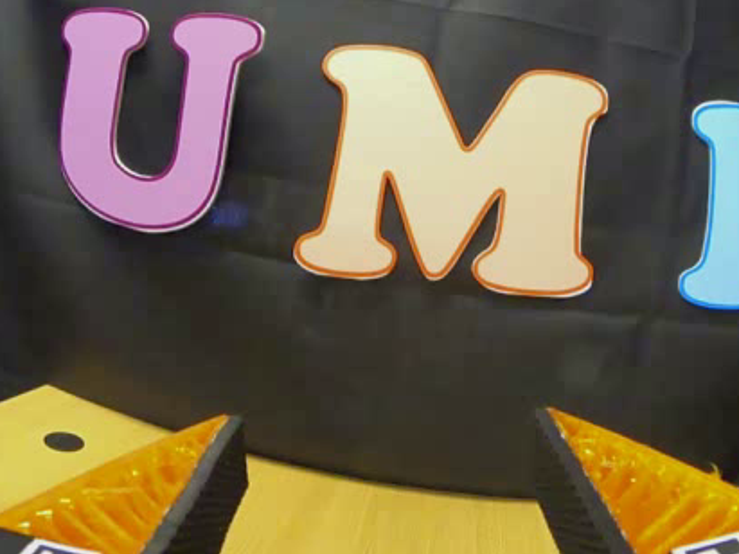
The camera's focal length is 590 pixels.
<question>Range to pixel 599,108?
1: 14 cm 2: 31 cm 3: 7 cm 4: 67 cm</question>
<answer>4</answer>
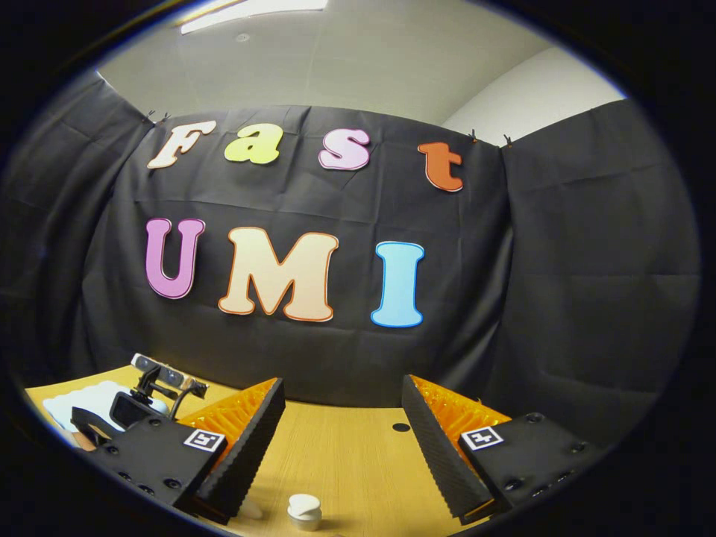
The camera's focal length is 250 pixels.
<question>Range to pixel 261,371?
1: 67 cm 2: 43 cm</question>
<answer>1</answer>
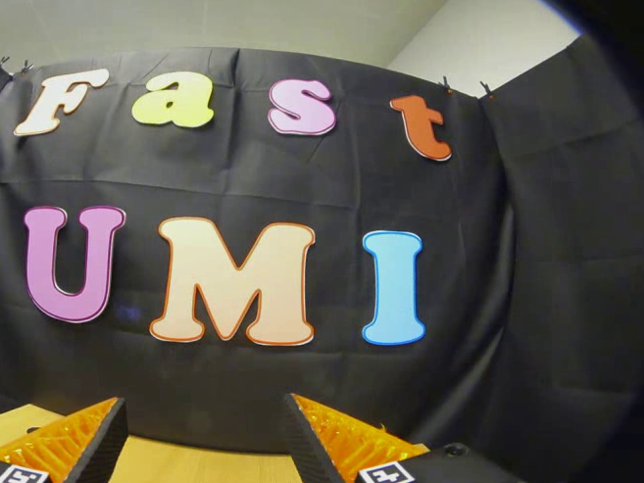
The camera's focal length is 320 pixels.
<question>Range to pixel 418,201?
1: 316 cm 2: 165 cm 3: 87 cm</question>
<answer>3</answer>
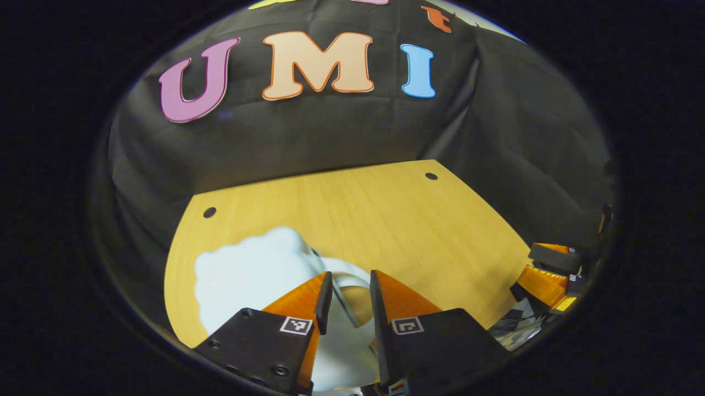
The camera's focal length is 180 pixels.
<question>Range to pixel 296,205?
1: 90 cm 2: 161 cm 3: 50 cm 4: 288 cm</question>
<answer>3</answer>
